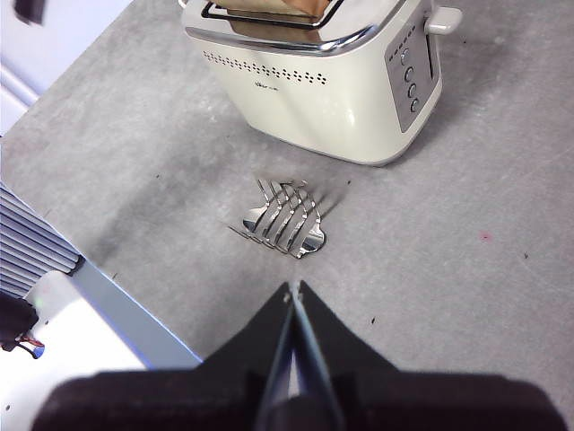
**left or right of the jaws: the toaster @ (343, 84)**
Confirmed: right.

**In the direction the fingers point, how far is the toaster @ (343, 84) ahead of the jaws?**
26.5 centimeters or so.

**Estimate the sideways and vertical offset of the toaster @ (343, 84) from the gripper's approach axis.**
It's 4.3 centimeters right and 5.0 centimeters up in the gripper's frame.

